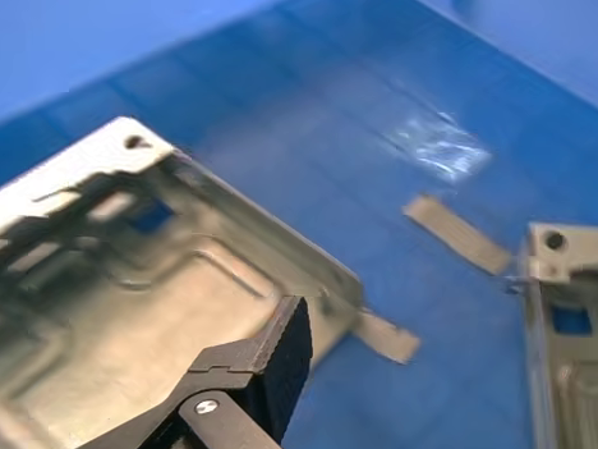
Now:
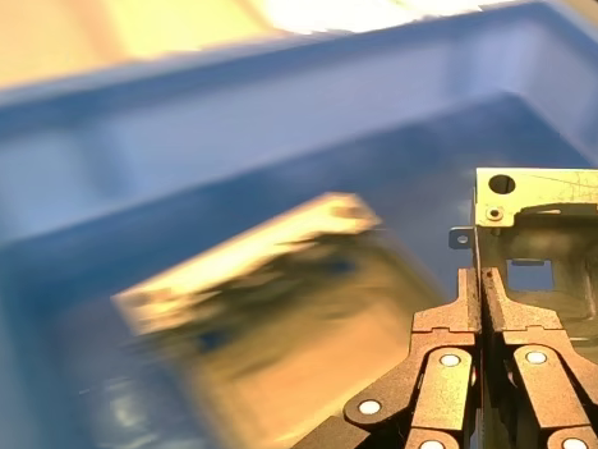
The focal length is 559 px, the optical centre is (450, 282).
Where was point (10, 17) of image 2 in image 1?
out of view
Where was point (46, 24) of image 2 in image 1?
out of view
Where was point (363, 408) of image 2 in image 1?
on the gripper
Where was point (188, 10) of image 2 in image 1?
out of view
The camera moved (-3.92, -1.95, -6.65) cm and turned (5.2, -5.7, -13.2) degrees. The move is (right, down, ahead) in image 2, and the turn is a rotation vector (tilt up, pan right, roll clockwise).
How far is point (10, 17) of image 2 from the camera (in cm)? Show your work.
Same point in image 1: out of view, so can't triangulate
Depth by eye ≈ 38.4 cm
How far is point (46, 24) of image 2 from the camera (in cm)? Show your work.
Same point in image 1: out of view, so can't triangulate
Depth by eye ≈ 38.7 cm
